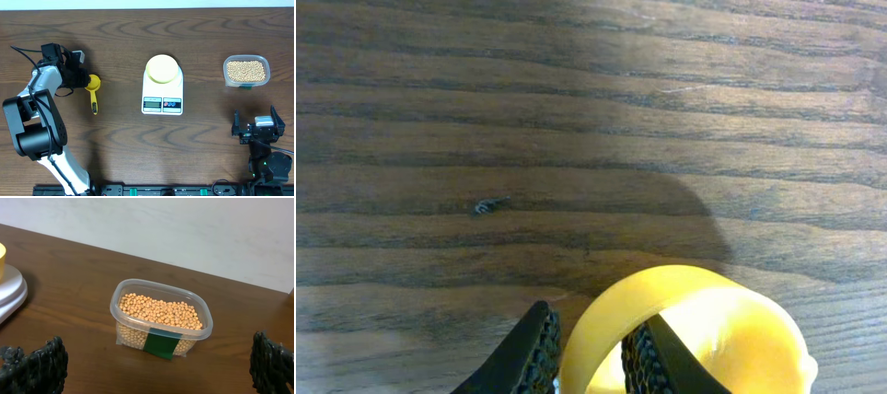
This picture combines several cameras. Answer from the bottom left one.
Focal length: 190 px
gripper lateral delta to the beans at (159, 311): 0.7 centimetres right.
depth to the beans at (159, 311): 30.6 centimetres.
